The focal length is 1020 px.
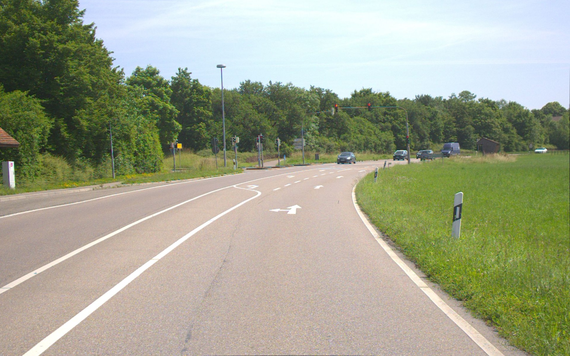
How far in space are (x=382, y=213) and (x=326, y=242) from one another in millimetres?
5934

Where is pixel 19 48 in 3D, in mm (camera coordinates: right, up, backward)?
(-16203, 7688, -62553)

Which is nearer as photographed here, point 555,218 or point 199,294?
point 199,294

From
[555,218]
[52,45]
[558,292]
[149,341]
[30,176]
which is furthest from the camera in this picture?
[52,45]

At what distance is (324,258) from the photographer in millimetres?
15232

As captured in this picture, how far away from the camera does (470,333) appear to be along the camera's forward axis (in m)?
8.73

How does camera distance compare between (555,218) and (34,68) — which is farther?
(34,68)

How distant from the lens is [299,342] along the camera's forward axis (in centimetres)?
833

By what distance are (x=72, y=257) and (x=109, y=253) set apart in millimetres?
845

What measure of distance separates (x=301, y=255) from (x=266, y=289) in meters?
3.91

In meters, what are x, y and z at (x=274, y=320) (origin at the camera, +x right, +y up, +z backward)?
(-0.08, -1.34, -9.40)

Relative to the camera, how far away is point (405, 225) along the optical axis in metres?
19.2

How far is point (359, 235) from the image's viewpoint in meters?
19.5

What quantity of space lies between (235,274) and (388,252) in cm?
378

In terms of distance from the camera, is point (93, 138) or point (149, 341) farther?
point (93, 138)

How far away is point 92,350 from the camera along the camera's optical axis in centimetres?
795

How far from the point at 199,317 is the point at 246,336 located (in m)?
1.14

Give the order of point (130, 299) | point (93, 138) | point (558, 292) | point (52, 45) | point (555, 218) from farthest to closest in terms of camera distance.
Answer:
point (93, 138) → point (52, 45) → point (555, 218) → point (130, 299) → point (558, 292)

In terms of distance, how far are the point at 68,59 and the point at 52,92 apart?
321 centimetres

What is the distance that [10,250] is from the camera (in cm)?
1629

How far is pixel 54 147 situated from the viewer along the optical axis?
62.4 meters

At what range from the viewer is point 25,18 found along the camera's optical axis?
62614mm

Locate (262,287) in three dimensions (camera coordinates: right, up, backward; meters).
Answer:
(-0.24, -1.30, -11.82)
